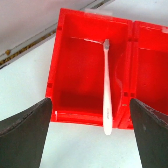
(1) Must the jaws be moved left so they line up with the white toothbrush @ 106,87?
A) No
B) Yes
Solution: A
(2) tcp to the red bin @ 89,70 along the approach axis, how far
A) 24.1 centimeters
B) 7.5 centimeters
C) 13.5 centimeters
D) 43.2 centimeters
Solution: C
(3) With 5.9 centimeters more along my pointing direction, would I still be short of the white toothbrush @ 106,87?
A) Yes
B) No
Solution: A
